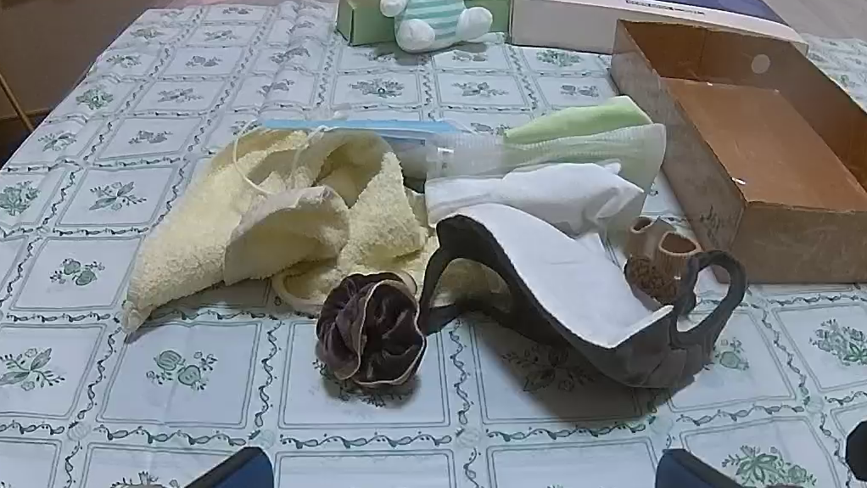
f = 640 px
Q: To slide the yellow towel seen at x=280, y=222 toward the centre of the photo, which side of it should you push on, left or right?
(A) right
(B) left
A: (B)
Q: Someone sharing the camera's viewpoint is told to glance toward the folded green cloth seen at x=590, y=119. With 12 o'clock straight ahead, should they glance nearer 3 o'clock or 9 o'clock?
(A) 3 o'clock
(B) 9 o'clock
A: (A)
